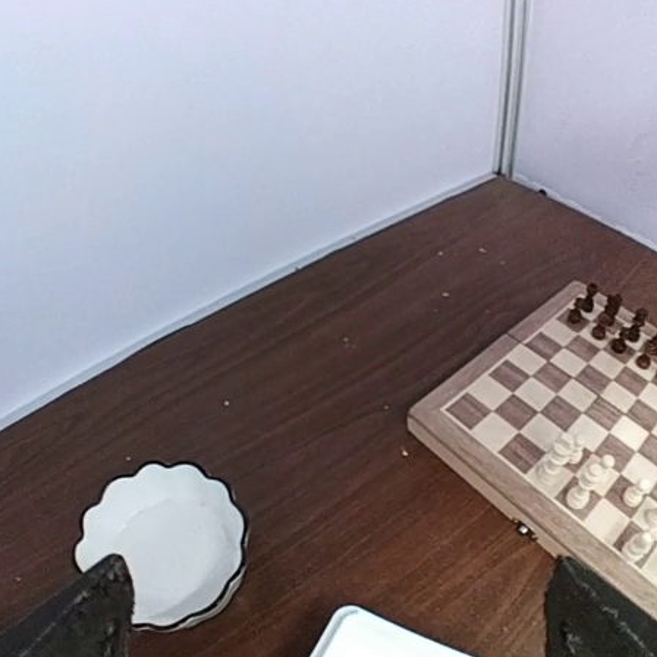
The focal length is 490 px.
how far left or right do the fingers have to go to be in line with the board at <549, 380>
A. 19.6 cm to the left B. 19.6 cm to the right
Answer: B
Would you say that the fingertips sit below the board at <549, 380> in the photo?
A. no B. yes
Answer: B
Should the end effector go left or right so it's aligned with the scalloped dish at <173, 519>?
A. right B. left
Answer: B
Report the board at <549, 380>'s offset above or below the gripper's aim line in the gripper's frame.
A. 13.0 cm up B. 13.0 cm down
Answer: B
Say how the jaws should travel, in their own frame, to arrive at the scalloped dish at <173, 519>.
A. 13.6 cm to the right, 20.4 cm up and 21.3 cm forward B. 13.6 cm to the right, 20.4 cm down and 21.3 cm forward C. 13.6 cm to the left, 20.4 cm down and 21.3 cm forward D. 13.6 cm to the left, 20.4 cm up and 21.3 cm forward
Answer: C
